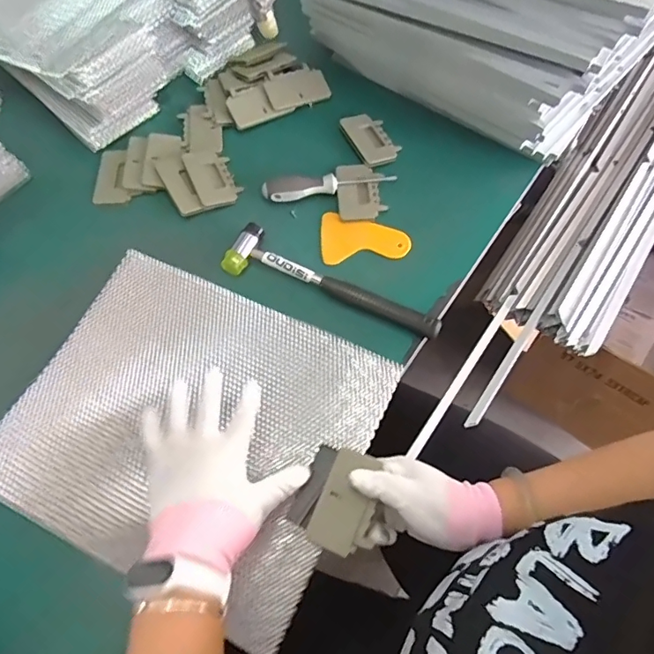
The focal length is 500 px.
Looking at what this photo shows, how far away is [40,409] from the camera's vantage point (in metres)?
0.487

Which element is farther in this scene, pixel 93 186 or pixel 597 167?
pixel 597 167

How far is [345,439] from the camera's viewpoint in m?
0.473

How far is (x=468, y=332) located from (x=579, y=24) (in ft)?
2.656

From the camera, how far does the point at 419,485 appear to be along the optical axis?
0.433 metres

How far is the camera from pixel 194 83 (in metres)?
0.710

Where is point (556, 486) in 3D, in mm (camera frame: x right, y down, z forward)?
(197, 137, 432)

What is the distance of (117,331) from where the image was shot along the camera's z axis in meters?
0.525

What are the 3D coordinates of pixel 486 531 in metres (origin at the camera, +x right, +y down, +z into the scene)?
(0.134, 0.171, 0.422)

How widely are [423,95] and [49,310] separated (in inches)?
20.52

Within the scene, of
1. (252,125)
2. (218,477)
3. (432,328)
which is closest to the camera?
(218,477)

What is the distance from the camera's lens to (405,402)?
0.765 metres

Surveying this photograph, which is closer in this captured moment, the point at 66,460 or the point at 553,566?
the point at 553,566

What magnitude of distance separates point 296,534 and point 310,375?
14.6cm

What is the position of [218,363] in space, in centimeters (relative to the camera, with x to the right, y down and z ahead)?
(-10.6, 3.6, 49.1)

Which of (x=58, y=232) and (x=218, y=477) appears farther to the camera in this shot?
(x=58, y=232)

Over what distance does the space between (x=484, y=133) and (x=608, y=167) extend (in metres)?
0.334

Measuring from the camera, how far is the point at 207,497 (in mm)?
418

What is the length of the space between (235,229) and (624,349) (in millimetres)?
830

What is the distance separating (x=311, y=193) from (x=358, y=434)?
29.3cm

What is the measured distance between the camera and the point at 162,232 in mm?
587

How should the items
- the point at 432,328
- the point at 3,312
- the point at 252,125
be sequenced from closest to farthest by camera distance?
the point at 432,328
the point at 3,312
the point at 252,125

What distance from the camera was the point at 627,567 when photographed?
0.250 meters
